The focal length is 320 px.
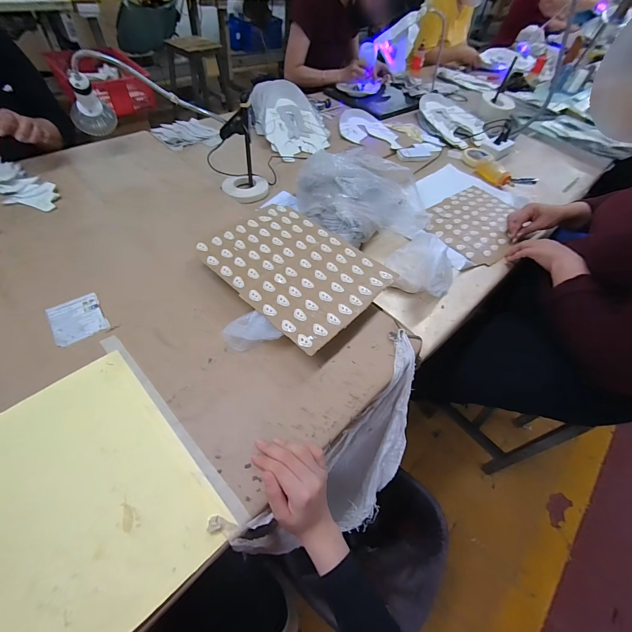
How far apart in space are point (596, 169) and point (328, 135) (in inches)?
35.00

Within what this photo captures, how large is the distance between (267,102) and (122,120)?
113.1 cm

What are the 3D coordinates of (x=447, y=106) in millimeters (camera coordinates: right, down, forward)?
(486, -771, 1170)

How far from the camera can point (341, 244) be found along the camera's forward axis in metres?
0.614

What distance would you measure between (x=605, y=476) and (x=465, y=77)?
1.743 m

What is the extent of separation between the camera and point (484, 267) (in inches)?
28.37

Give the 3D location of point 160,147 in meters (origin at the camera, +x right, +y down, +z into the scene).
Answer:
(-0.414, -0.448, 0.846)

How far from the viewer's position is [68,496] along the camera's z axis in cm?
36.2

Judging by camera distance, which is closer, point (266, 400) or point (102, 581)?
point (102, 581)

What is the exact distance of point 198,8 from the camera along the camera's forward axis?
79.28 inches

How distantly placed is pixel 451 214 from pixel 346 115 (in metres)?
0.563

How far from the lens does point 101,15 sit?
1663 mm

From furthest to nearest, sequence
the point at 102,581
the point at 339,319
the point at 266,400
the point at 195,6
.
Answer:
the point at 195,6 > the point at 339,319 > the point at 266,400 > the point at 102,581

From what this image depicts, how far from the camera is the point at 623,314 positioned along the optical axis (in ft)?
2.113

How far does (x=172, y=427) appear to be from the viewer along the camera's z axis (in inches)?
16.45

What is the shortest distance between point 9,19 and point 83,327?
6.883 feet

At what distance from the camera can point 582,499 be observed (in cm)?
107.2

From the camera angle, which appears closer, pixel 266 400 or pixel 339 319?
pixel 266 400

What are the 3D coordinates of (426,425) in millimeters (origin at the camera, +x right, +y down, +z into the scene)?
(403, 402, 1160)

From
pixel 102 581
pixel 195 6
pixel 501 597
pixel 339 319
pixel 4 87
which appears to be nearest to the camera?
pixel 102 581

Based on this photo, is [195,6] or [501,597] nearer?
[501,597]

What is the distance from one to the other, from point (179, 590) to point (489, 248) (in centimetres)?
83.4

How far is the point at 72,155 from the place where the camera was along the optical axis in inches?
30.10
